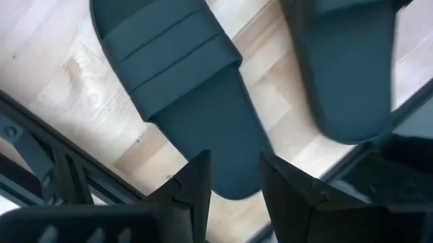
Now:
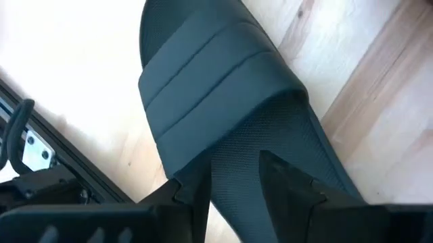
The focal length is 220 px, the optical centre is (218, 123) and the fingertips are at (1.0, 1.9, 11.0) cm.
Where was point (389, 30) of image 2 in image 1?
[260, 15]
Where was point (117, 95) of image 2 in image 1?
out of view
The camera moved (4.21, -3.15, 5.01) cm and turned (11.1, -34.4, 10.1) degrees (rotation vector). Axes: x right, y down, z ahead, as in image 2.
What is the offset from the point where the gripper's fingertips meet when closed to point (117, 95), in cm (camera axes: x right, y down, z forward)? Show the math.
In image 1: out of view, so can't triangulate
Depth by eye ≈ 22.2 cm
Right of the camera = (x - centre x) · depth / focal length = (117 - 218) · 22.2 / 220 = -10.2 cm
Down from the camera = (y - centre y) · depth / focal length = (95 - 123) · 22.2 / 220 = -2.8 cm
From the fingertips = (right, down, depth) - fingertips = (-10.2, -2.8, 22.2) - (1.0, 1.9, 11.0) = (-11.2, -4.7, 11.2) cm
Between the fingers? no
